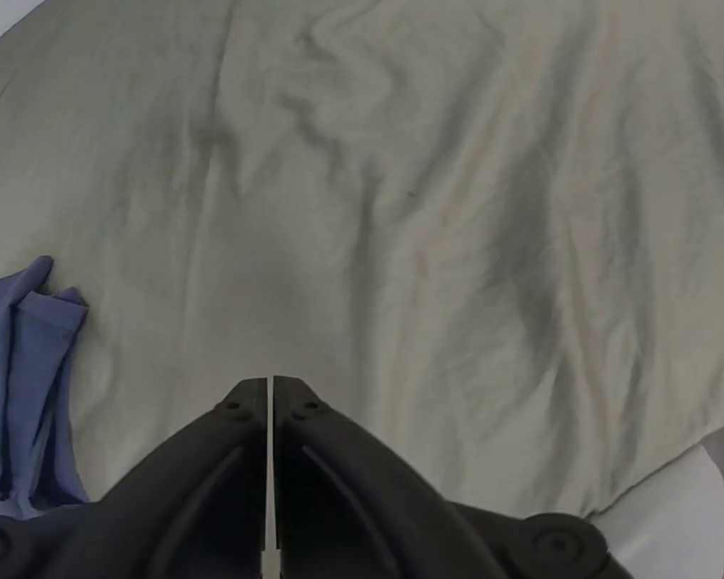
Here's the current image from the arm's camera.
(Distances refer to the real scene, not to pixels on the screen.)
Any idea how far point <144, 87> is from point <333, 268>?
282 mm
Depth of point <312, 332> from the viewer?
206 mm
Quick one: depth of point <570, 189>?
205 mm
How far from point <312, 332> is point <570, 189>?
159 mm
Is point <410, 50> further back in the scene than point <333, 268>?
Yes
Find which of point <250, 6> and point <363, 107> lies farther from the camera.
Point <250, 6>
Would point <144, 87> be more than 190 mm from the camera in this shot?
Yes
